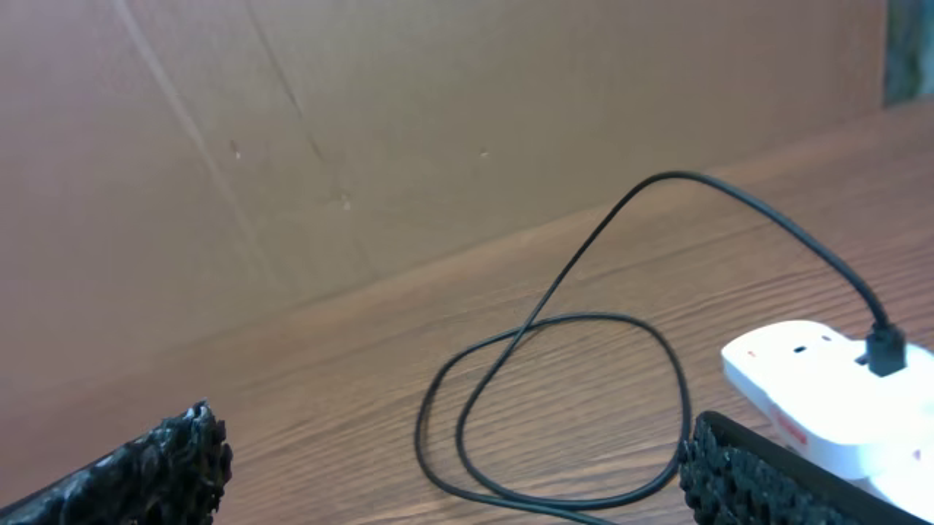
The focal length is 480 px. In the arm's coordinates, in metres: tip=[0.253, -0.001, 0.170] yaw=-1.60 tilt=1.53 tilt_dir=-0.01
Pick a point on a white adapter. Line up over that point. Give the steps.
White adapter: pixel (851, 416)
Where the gripper would land: below the picture
Offset right in the picture ≈ 0.134 m
Offset up in the picture ≈ 0.087 m
Picture right, in the arm's axes = (cos(yaw), sin(yaw)) = (cos(-1.60), sin(-1.60)) = (-0.029, -1.000)
Picture up, in the arm's axes = (-sin(yaw), cos(yaw)) = (1.000, -0.029)
Move = offset right × picture right + offset up × picture up = 0.134 × (-0.029, -1.000) + 0.087 × (1.000, -0.029) = (0.083, -0.137) m
Goal = tip + move = (0.253, -0.001) + (0.083, -0.137) = (0.336, -0.138) m
Distance to move = √(0.083² + (-0.137)²) = 0.160 m
Lined up already (within 0.02 m)? 0.160 ≥ 0.02, so no
